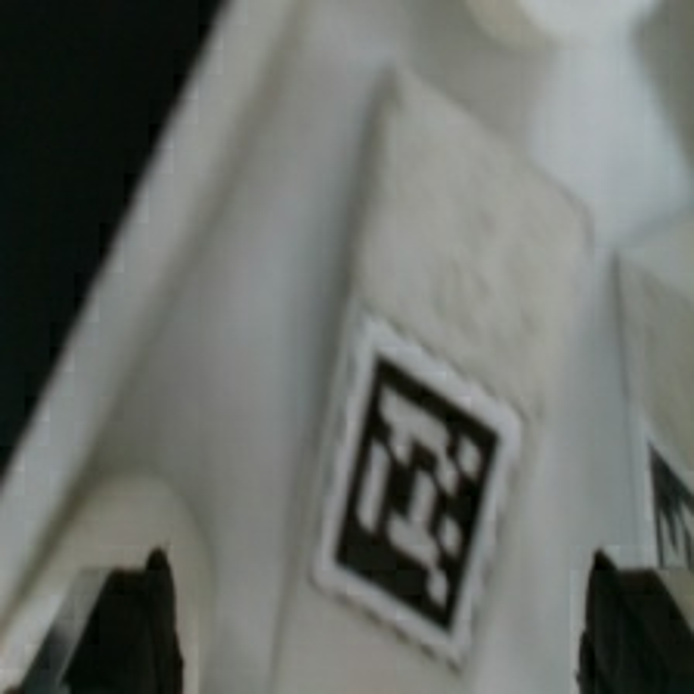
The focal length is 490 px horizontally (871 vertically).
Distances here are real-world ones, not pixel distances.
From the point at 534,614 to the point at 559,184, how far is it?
0.06 metres

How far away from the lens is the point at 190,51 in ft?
0.32

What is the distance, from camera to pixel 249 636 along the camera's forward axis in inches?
4.56

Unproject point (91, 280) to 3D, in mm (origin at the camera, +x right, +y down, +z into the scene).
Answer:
(-55, -7, 103)

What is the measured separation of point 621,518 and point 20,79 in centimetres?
13.7

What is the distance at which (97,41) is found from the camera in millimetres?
96

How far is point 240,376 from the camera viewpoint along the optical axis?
10.6 cm

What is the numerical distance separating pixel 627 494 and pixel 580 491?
11 mm

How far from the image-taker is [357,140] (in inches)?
3.88

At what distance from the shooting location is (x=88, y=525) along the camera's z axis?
99 mm

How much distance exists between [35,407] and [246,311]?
0.05 metres

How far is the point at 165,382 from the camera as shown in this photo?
0.11 m

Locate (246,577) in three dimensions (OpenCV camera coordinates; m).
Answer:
(-0.025, 0.031, 0.114)

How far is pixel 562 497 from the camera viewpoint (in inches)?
4.32

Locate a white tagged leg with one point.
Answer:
(435, 466)
